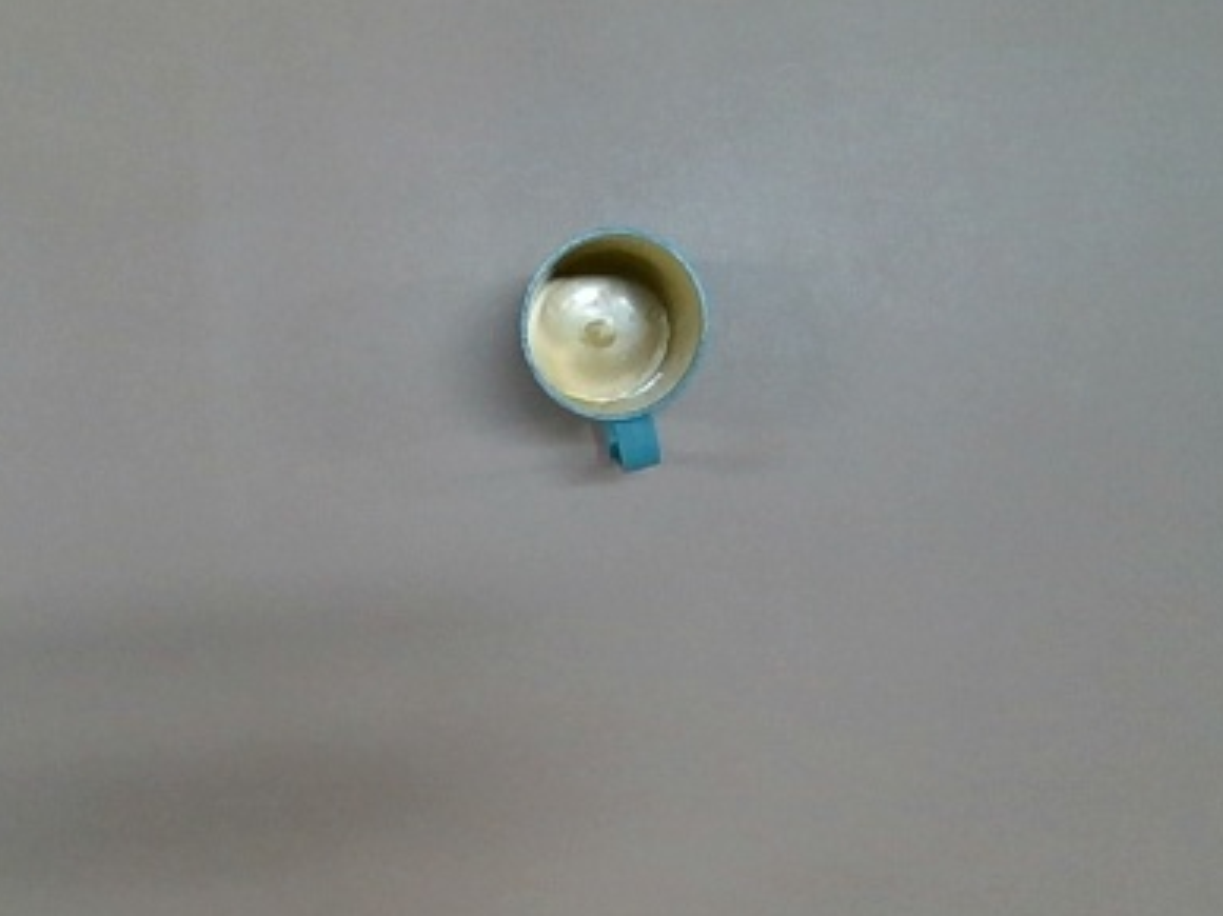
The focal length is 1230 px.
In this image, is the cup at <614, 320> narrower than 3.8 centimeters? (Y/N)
N
